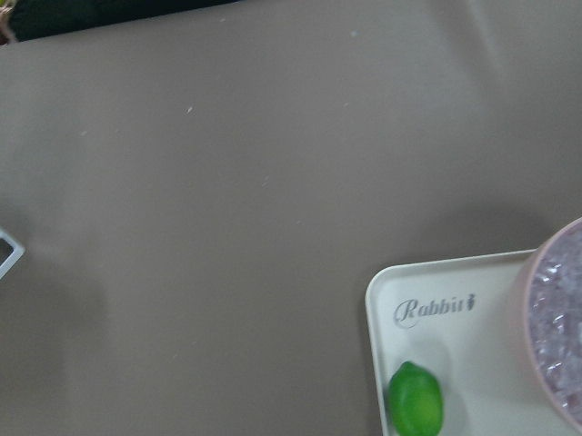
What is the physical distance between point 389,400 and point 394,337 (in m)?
0.063

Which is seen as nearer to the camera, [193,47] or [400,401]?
[400,401]

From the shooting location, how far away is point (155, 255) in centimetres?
44.3

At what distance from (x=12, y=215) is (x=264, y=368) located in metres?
0.312

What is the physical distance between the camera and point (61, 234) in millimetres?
446

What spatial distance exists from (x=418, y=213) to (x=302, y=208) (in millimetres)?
128

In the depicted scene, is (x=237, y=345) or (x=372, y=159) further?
(x=372, y=159)

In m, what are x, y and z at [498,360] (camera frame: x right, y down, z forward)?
(0.209, 0.141, 0.426)

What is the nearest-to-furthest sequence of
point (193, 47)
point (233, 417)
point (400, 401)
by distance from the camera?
point (400, 401) < point (233, 417) < point (193, 47)

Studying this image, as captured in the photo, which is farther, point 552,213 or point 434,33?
point 434,33

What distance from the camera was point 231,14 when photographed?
0.523m

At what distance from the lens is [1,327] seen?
1.378ft

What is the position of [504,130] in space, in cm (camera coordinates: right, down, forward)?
(24.8, -10.5, 49.2)

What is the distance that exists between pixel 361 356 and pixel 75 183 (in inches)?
13.97

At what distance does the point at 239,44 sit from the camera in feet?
1.679

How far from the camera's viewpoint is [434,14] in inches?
20.87

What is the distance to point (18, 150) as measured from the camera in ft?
1.538

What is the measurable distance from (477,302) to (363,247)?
0.131m

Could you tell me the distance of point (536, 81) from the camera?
0.510 metres

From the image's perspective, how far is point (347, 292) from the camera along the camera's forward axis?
17.29 inches

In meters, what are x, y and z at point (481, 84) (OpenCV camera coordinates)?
(0.228, -0.164, 0.507)

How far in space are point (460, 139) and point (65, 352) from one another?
479 millimetres

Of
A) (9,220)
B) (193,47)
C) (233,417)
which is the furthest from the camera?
(193,47)
